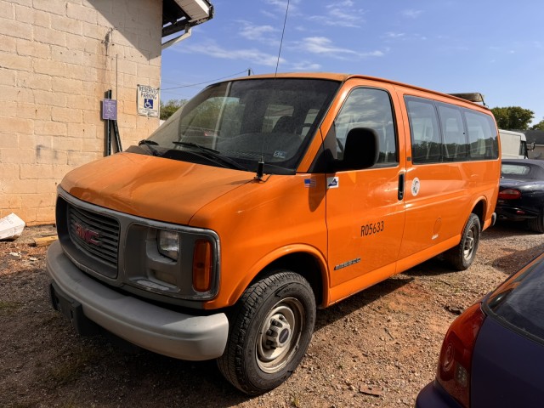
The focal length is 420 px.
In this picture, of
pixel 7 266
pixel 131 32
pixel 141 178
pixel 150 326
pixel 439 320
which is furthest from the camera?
pixel 131 32

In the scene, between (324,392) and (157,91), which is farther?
(157,91)

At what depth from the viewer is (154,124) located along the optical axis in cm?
771

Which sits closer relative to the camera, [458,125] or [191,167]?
[191,167]

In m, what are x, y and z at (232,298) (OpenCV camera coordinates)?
(-0.23, 0.55, 2.41)

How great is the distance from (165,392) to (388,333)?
2.00 metres

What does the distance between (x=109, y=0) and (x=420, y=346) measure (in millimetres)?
6818

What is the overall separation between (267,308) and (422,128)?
2575 millimetres

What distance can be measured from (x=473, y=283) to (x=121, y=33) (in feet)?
21.7

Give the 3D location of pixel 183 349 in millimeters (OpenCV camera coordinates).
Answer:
(-478, 784, 2236)

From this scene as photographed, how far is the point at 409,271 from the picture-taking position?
558 cm

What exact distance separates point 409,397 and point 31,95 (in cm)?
638

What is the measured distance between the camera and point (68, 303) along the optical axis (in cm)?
264

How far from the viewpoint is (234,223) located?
7.73ft

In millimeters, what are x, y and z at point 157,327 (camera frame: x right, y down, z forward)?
(-620, 671, 2254)

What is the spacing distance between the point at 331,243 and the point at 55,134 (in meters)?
5.37

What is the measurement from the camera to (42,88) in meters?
6.30

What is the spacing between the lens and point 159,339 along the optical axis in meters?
2.24

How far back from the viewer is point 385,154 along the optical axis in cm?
357

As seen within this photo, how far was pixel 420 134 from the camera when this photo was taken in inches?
160

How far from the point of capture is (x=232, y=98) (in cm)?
357

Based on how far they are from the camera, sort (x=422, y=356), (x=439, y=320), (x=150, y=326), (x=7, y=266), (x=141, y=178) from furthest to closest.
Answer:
(x=7, y=266) > (x=439, y=320) > (x=422, y=356) > (x=141, y=178) > (x=150, y=326)

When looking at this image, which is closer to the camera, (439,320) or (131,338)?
(131,338)
